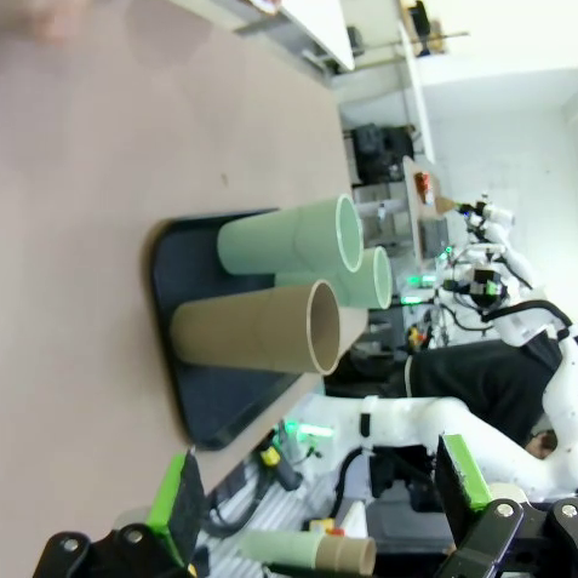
> Sorting by position in the frame with the highest in the image listed first, which of the tan-brown cup at (280, 328) or the mint cup at (315, 238) comes first?
The mint cup
> Viewing this photo on a small screen that starts at the top and scrolls down, which of the tan-brown cup at (280, 328) or the mint cup at (315, 238) comes into view first?
The mint cup
